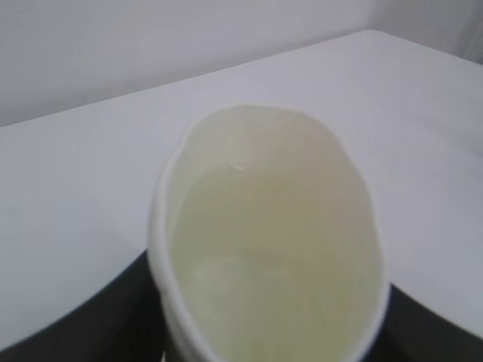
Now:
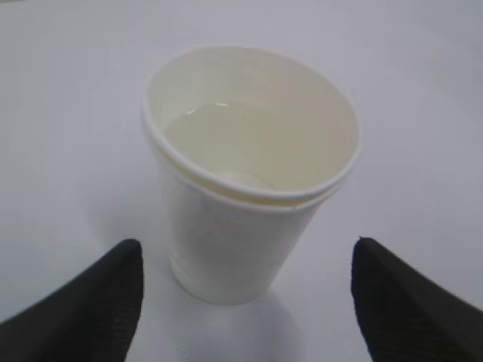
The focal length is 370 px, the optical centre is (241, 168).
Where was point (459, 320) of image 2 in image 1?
on the gripper
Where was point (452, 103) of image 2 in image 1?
[450, 205]
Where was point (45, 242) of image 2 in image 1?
out of view
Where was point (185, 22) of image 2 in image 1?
[157, 142]
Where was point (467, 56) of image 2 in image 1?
[442, 144]
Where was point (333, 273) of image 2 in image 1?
out of view
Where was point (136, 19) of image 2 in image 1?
[100, 146]
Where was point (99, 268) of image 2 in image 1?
on the gripper
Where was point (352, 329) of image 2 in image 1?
out of view
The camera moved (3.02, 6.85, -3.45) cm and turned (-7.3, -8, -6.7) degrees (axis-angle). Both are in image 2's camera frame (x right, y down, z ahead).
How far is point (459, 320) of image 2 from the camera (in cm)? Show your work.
Same point in image 1: it moves with the camera, so can't triangulate
Depth by eye ≈ 7.2 cm
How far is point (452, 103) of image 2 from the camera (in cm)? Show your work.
Same point in image 1: (450, 205)
Lens distortion: small
Corrected for the turn = (450, 205) rotated by (7.3, 8, 6.7) degrees = (518, 188)
Disparity in y = 188 − 103 = 85 px
Pixels from centre = 188 − 168 = 20 px
Depth = (focal length × move down − pixels from centre × move ahead) ÷ disparity = (370 × 6.85 − 20 × (-3.45)) ÷ 85 = (2534.5 − (-69)) ÷ 85 = 2603.5 ÷ 85 = 30.6 cm
